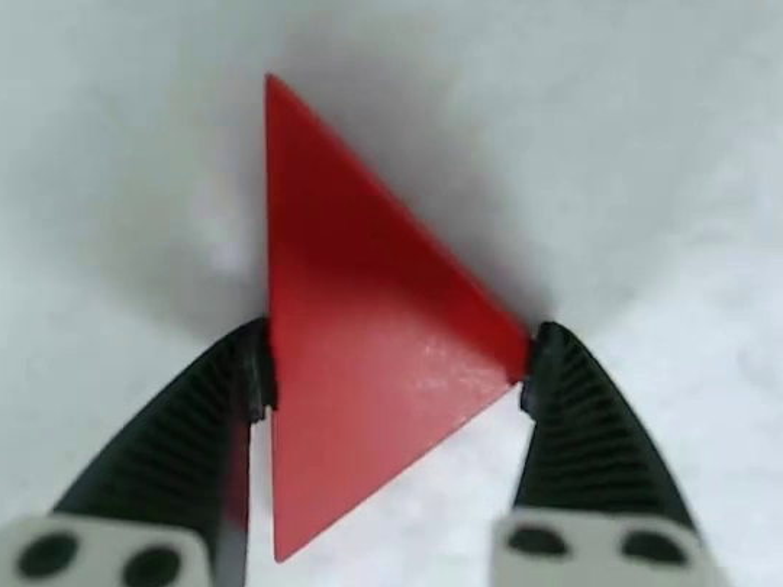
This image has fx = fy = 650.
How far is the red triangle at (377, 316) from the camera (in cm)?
11.9
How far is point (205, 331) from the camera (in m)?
0.13
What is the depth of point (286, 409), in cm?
12.7
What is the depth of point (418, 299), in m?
0.12
